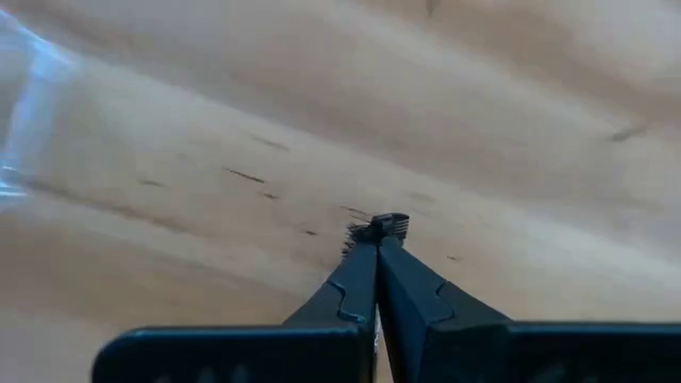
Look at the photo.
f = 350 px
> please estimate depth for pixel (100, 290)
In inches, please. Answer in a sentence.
From the viewpoint of this photo, pixel (100, 290) is 4.9 in away.
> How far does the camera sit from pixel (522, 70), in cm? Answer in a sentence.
Pixel (522, 70) lies at roughly 11.9 cm from the camera.
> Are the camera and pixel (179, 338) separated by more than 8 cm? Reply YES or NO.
NO
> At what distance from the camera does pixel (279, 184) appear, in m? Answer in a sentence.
Pixel (279, 184) lies at roughly 0.121 m from the camera.
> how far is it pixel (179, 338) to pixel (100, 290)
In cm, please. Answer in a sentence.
In the real scene, pixel (179, 338) and pixel (100, 290) are separated by 11.7 cm, point to point.
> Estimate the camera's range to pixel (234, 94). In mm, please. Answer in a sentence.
Pixel (234, 94) lies at roughly 112 mm from the camera.
